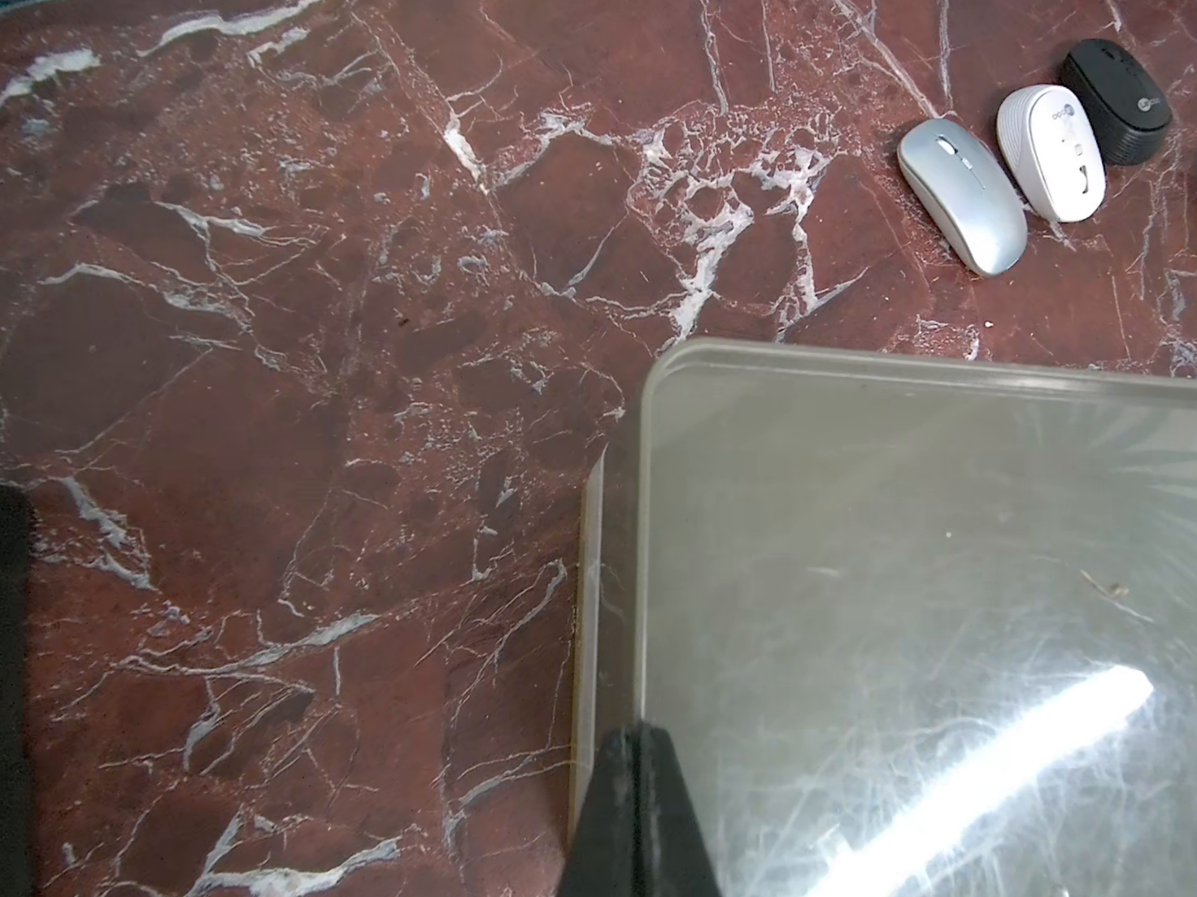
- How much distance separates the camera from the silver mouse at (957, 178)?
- 37 cm
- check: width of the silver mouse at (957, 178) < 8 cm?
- yes
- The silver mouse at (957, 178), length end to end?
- 11 cm
